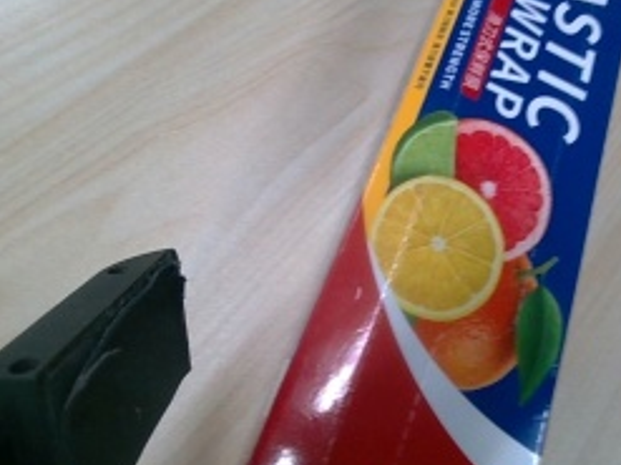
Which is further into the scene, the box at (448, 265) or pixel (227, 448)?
Pixel (227, 448)

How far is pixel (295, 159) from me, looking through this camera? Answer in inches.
6.8 in

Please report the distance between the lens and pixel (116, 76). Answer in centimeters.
17.5 cm

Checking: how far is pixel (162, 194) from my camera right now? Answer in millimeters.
162 mm

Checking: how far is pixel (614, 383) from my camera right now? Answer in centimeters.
15.7 cm

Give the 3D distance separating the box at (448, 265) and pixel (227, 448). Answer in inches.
2.9 in

